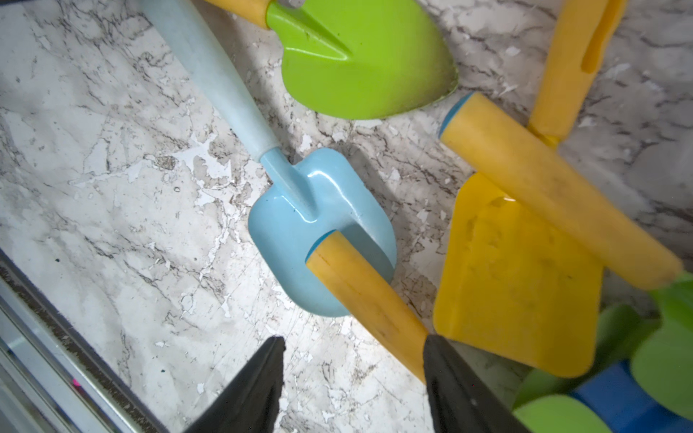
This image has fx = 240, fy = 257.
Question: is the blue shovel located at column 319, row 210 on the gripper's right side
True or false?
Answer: false

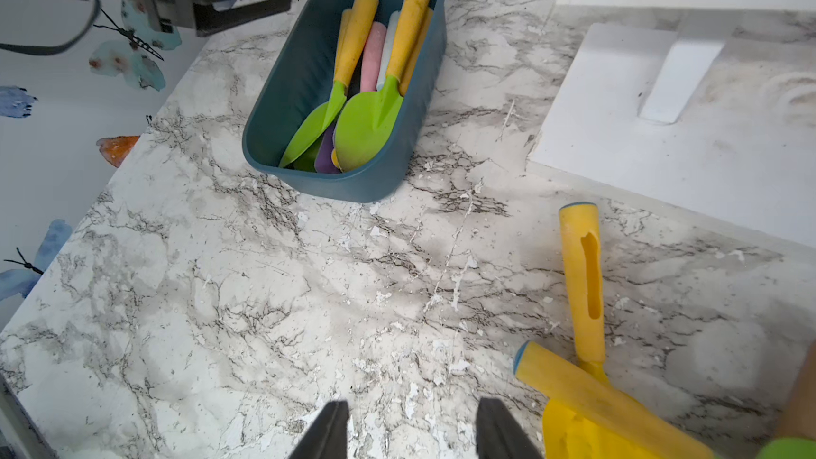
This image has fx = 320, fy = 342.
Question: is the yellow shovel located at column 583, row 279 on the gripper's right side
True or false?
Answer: true

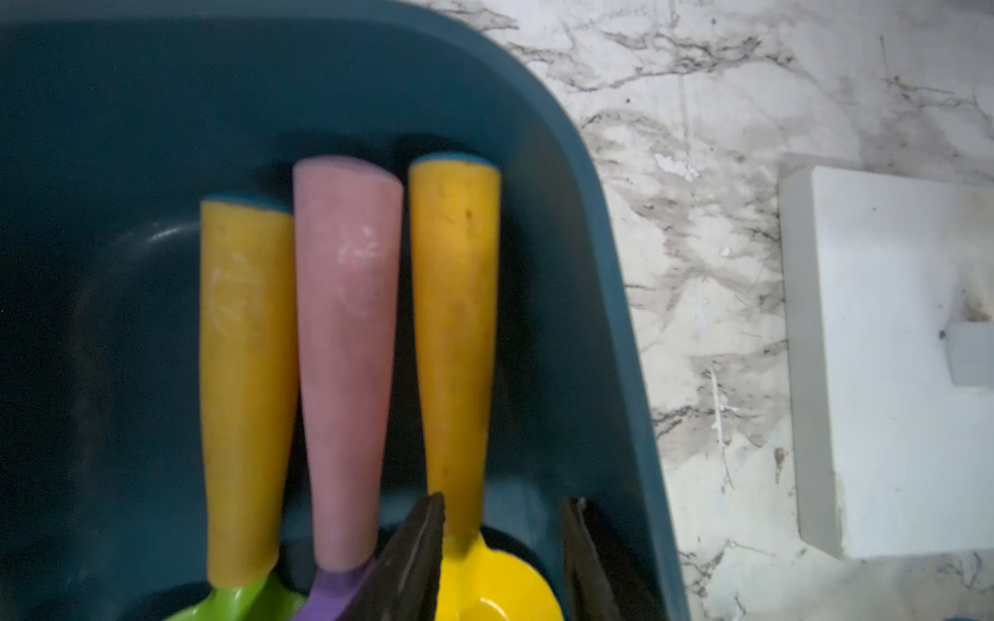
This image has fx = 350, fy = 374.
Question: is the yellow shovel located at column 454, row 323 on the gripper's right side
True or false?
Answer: false

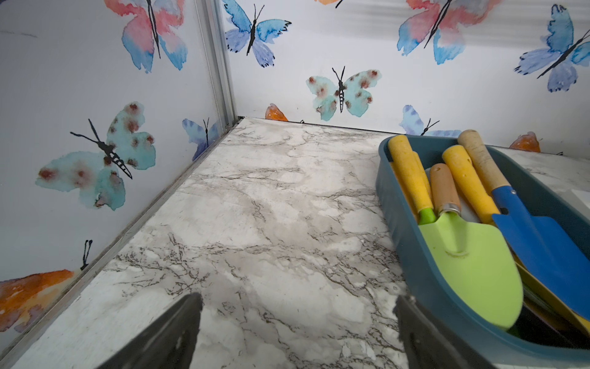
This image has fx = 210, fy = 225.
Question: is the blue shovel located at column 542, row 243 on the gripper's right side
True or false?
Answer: true

